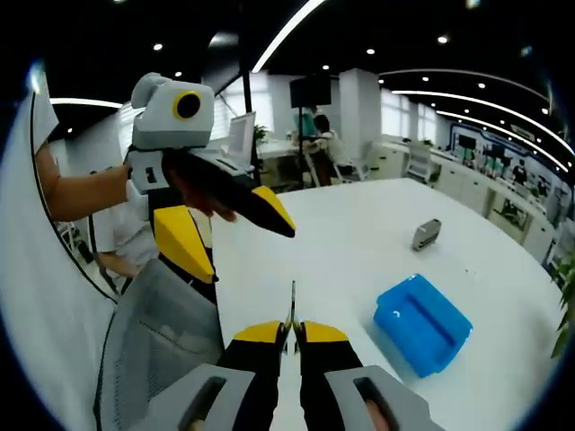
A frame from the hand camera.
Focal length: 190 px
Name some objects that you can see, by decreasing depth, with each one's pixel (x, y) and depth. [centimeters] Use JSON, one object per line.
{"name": "white cabinet", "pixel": [389, 162], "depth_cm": 277.6}
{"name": "green potted plant", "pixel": [260, 131], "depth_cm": 275.2}
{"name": "white office chair", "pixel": [419, 165], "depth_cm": 224.0}
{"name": "white office chair", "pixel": [361, 172], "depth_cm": 210.0}
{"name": "black monitor", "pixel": [311, 91], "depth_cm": 145.6}
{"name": "blue plastic tray", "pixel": [428, 330], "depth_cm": 23.7}

